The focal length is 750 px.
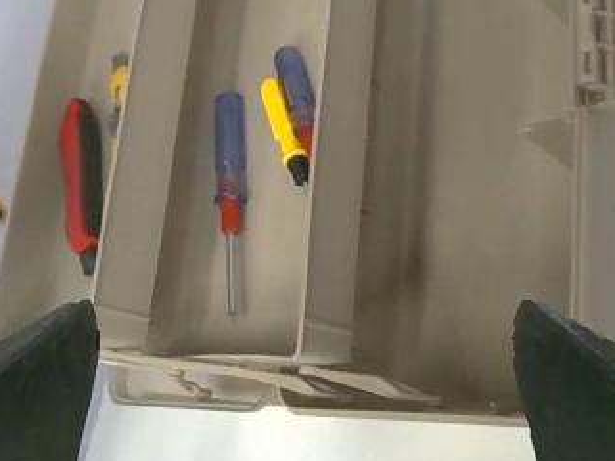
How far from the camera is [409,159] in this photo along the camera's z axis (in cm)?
59.9

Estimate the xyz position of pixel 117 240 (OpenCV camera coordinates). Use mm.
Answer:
(-123, 5, 477)

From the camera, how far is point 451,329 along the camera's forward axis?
53.7cm

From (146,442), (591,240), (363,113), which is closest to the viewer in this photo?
(591,240)

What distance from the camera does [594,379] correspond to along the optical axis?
0.106 meters

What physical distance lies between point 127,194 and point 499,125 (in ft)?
0.899

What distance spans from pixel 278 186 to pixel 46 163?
0.220 metres

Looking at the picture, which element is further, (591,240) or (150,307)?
(150,307)

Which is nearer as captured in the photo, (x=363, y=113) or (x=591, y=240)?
(x=591, y=240)

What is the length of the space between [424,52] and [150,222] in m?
0.279

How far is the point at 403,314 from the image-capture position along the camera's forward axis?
0.567m

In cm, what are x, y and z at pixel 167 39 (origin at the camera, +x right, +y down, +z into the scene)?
(-10.1, -13.8, 52.6)

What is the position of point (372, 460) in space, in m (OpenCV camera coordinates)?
(0.048, 0.173, 0.564)

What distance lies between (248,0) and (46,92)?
18.8 centimetres

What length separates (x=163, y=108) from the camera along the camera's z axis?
0.517 meters

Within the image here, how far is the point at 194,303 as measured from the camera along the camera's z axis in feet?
1.779

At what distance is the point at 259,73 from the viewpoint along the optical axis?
0.575 metres

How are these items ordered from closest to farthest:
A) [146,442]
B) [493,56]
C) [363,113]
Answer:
1. [363,113]
2. [493,56]
3. [146,442]

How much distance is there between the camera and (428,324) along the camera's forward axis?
1.808 ft

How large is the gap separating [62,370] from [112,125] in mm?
485

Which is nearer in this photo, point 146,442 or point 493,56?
point 493,56

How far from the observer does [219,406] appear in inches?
21.47

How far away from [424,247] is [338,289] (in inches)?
5.97
